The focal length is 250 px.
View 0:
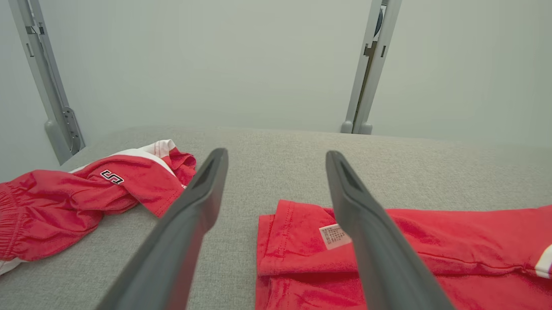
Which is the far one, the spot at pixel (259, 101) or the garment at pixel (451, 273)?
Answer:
The spot at pixel (259, 101).
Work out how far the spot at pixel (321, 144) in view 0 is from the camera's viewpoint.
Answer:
0.447 metres.
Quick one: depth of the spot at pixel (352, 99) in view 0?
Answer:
0.847 metres.
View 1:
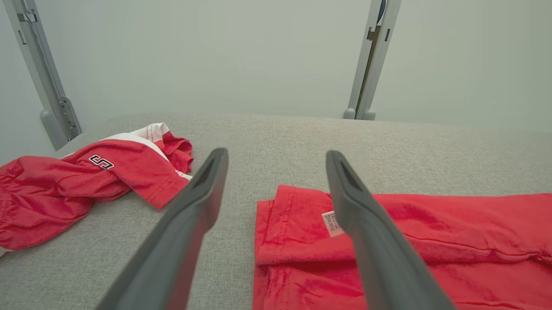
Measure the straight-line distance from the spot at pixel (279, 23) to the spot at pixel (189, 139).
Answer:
0.511 metres.
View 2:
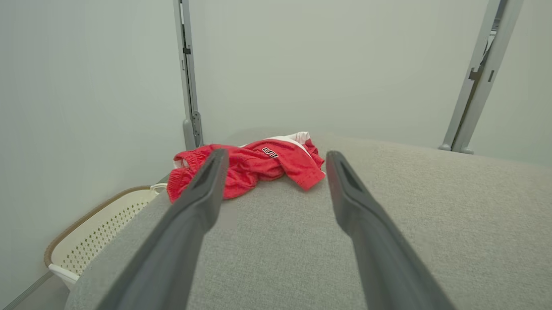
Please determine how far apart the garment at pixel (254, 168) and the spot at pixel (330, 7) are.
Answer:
0.676 metres.
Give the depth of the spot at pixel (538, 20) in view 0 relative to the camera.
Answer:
0.708 metres.
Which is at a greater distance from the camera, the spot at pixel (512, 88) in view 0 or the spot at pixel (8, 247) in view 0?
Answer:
The spot at pixel (512, 88) in view 0.
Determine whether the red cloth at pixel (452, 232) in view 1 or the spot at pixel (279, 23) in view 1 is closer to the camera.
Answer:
The red cloth at pixel (452, 232) in view 1.
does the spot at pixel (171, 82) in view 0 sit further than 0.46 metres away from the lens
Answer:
Yes.
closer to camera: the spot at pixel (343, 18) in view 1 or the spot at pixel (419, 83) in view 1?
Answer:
The spot at pixel (343, 18) in view 1.
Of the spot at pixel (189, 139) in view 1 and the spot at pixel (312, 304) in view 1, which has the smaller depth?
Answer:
The spot at pixel (312, 304) in view 1.
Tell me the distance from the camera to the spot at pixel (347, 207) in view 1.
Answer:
0.085 metres.
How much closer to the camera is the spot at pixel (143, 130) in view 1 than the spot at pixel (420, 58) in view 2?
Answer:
0.490 metres.
